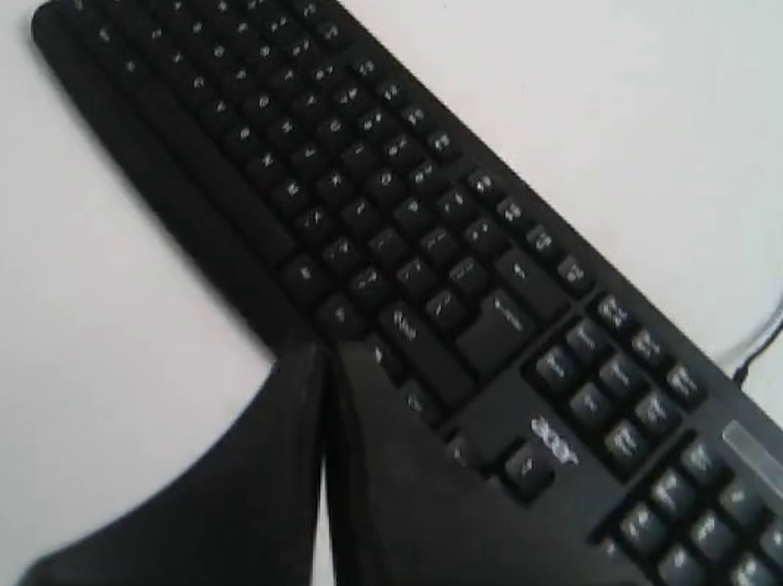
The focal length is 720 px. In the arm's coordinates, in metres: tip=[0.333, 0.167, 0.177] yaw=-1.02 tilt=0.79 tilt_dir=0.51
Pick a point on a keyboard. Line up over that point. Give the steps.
Keyboard: pixel (335, 200)
Going straight down, the gripper lands at: (286, 512)
Error right in the image ≈ 0.019 m
Error up in the image ≈ 0.136 m
Image right, in the arm's axes = (cos(yaw), sin(yaw)) = (cos(-1.02), sin(-1.02)) = (0.523, -0.852)
Image up, in the arm's axes = (-sin(yaw), cos(yaw)) = (0.852, 0.523)
Move = error right × image right + error up × image up = 0.019 × (0.523, -0.852) + 0.136 × (0.852, 0.523) = (0.126, 0.055) m
New position = tip + move = (0.333, 0.167) + (0.126, 0.055) = (0.459, 0.222) m
Distance to move = √(0.126² + 0.055²) = 0.137 m
Lined up before the move (within 0.02 m)? 0.137 ≥ 0.02, so no
